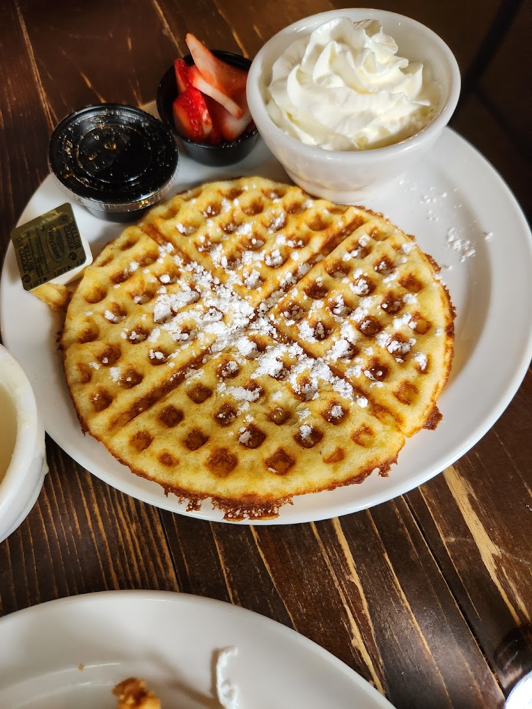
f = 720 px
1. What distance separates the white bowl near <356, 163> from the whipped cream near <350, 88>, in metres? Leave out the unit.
0.039
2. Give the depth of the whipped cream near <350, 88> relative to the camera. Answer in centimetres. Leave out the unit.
33.2
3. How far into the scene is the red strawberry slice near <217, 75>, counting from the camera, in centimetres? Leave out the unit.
36.5
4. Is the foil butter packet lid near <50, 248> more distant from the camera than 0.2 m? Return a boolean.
true
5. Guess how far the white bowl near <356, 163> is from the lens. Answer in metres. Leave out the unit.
0.321
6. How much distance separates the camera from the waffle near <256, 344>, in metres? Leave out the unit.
0.326
